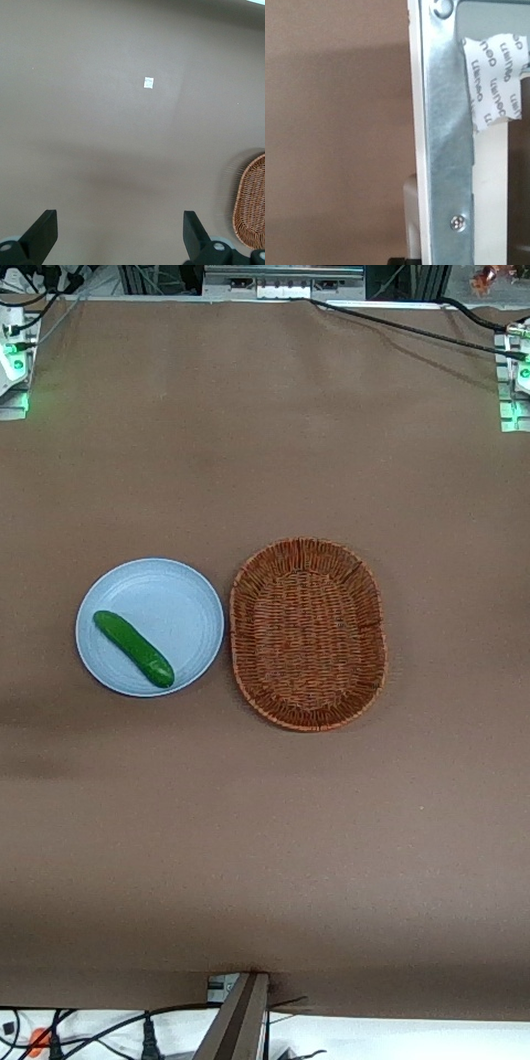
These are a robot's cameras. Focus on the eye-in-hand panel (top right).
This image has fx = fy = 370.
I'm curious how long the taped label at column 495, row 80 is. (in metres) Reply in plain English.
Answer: About 0.030 m, I think.
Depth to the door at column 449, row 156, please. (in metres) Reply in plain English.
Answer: It's about 0.130 m away.
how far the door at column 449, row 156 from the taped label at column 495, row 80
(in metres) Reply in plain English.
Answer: It's about 0.032 m.
